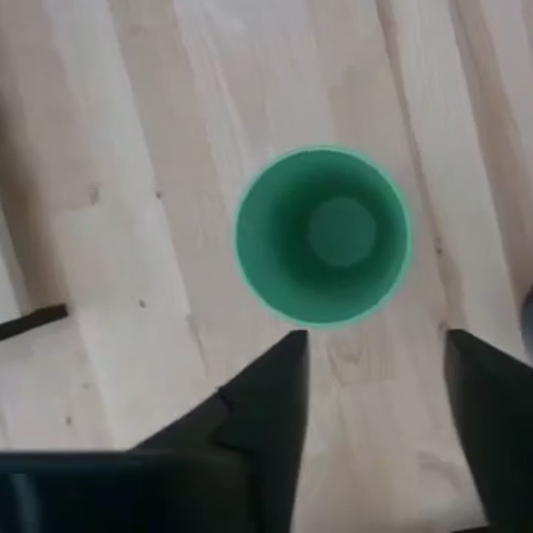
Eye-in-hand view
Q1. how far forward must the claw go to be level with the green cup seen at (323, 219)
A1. Looking down the gripper's axis, the fingertips are behind the green cup seen at (323, 219) by 24.1cm.

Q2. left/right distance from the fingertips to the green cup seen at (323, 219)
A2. The left-right offset of the green cup seen at (323, 219) with respect to the end effector is 1.9cm to the left.

